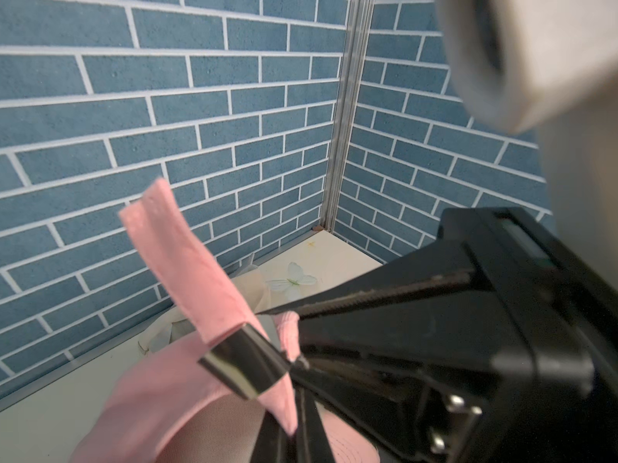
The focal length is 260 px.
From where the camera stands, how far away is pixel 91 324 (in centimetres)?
38.6

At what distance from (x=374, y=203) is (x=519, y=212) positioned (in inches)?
23.42

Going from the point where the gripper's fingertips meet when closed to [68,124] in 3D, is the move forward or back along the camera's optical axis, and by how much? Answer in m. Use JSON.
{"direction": "forward", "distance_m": 0.190}

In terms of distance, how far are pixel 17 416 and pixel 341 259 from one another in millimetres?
608

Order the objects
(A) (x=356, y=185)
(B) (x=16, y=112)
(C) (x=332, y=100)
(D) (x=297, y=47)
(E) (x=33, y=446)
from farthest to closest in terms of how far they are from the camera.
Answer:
1. (A) (x=356, y=185)
2. (C) (x=332, y=100)
3. (D) (x=297, y=47)
4. (E) (x=33, y=446)
5. (B) (x=16, y=112)

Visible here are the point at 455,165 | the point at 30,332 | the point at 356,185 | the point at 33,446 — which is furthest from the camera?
the point at 356,185

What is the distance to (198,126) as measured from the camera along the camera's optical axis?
40.4 centimetres

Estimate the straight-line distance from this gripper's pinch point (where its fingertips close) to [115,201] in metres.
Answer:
0.383

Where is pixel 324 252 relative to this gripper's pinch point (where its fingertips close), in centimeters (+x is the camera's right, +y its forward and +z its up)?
(4.3, 57.0, 0.5)

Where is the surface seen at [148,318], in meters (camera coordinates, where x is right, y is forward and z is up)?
(-0.308, 0.465, -0.157)

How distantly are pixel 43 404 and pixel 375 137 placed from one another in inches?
29.03

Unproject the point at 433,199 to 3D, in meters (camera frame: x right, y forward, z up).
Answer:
(0.262, 0.578, 0.062)

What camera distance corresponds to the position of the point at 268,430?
0.068m

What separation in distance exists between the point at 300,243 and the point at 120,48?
0.485 metres

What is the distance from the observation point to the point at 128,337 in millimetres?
419

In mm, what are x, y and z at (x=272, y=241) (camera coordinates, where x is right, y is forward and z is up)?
(-98, 664, -27)

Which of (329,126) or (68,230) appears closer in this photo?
(68,230)

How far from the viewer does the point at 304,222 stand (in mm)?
738

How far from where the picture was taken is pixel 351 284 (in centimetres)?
8.5

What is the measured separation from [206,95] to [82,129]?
16.8 cm

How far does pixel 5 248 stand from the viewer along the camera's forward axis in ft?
0.896

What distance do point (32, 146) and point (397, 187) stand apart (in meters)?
0.618

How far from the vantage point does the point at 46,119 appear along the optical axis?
10.47 inches

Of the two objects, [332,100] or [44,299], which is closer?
[44,299]

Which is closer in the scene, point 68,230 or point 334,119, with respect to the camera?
point 68,230

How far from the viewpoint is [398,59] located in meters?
0.539

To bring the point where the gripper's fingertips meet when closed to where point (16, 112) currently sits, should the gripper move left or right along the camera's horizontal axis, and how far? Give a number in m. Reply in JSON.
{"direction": "left", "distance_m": 0.289}
